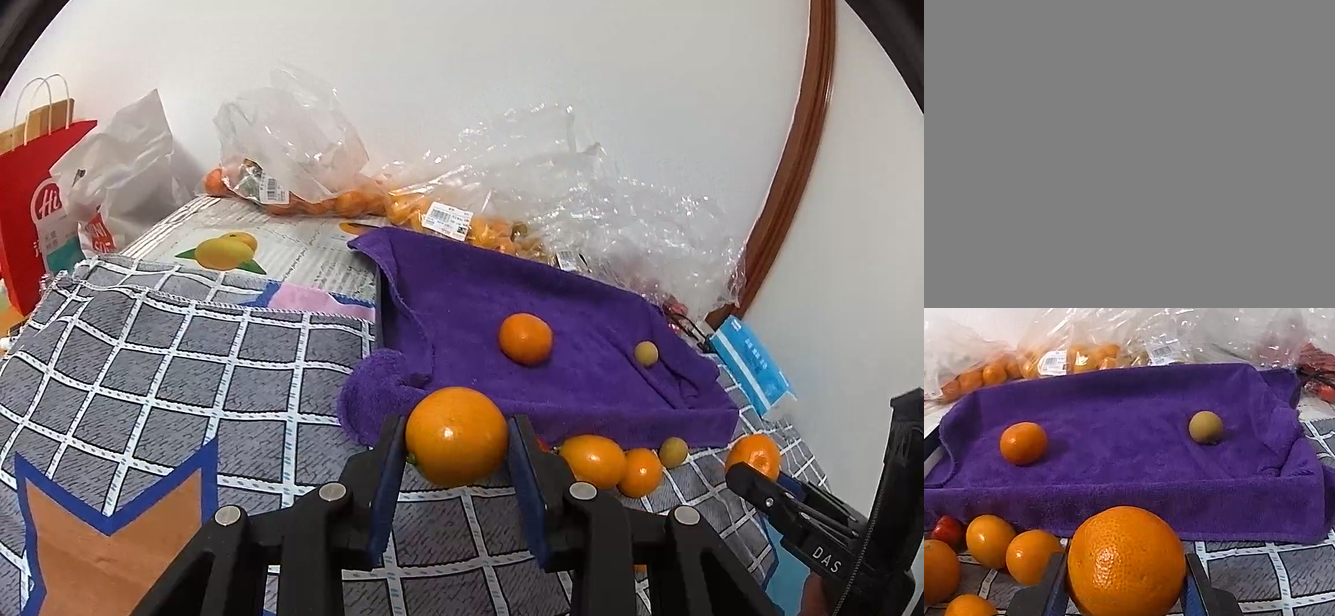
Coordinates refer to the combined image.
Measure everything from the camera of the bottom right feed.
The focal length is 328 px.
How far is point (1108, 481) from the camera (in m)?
0.24
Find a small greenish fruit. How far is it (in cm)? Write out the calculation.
Position in the image: (1205, 426)
Edges: (1188, 428), (1223, 428)
Size in the image = 1223 - 1188 = 35 px
Actual size: about 2.8 cm
Distance from the camera = focal length * actual size / size in the image = 328 * 2.8 / 35 = 26.2 cm
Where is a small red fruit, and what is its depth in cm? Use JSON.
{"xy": [947, 528], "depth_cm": 20.0}
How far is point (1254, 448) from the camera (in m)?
0.24
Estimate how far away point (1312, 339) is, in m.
0.35
